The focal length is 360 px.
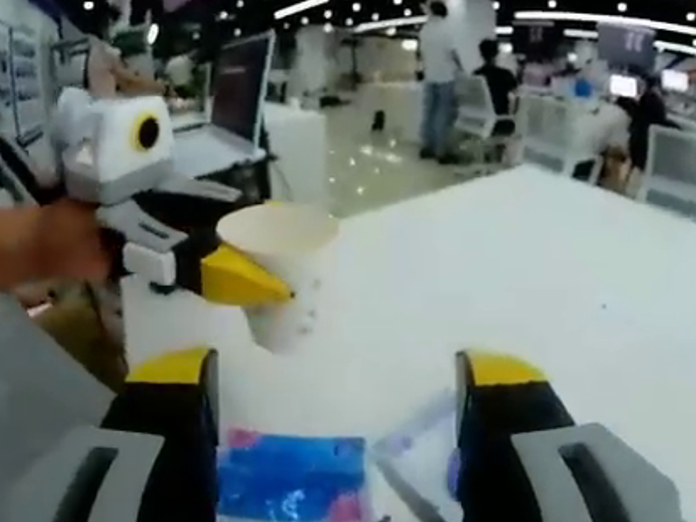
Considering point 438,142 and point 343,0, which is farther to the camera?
point 343,0

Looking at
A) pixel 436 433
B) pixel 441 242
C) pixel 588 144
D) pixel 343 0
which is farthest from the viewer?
pixel 343 0

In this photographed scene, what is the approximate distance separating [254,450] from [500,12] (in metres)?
6.019

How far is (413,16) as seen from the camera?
4.335m

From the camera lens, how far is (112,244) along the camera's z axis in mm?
217

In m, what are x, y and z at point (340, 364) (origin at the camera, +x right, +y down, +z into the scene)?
(-0.008, 0.120, 0.406)

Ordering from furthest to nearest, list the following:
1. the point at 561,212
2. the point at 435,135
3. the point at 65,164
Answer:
the point at 435,135, the point at 561,212, the point at 65,164

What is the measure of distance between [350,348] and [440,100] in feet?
11.585

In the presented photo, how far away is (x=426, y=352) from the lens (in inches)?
16.44

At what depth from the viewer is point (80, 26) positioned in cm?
288.9

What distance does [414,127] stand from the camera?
14.066ft

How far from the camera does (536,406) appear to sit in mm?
74

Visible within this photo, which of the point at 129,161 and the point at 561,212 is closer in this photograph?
the point at 129,161

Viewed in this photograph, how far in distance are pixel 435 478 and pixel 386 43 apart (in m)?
5.518

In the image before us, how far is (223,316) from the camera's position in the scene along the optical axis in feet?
1.556

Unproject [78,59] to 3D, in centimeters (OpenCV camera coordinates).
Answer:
(-331.1, -228.3, 292.4)

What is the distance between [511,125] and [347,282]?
2.742 m

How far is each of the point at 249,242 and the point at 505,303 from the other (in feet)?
1.357

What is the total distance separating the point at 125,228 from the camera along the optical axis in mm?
182

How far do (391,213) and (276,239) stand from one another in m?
0.588

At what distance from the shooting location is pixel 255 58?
631mm

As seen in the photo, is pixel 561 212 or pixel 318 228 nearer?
pixel 318 228

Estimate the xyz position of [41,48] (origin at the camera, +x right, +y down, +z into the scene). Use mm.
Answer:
(-3494, -2200, 2367)
